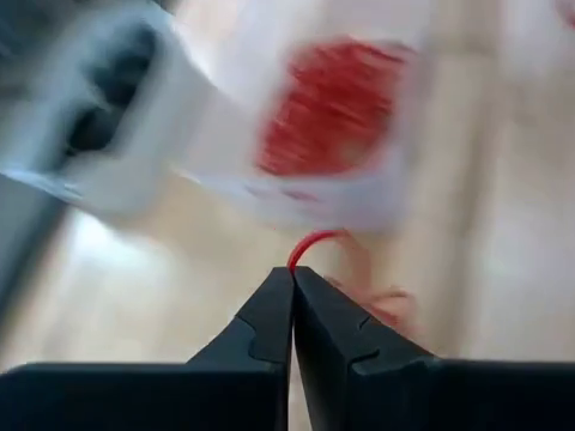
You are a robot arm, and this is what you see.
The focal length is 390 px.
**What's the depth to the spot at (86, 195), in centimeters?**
Somewhere near 32.0 cm.

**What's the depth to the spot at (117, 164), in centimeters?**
Somewhere near 31.9 cm.

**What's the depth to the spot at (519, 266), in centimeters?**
Somewhere near 22.7 cm.

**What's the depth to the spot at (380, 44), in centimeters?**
Somewhere near 34.5 cm.

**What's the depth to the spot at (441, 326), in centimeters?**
Somewhere near 22.9 cm.

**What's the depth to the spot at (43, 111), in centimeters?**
Somewhere near 38.6 cm.

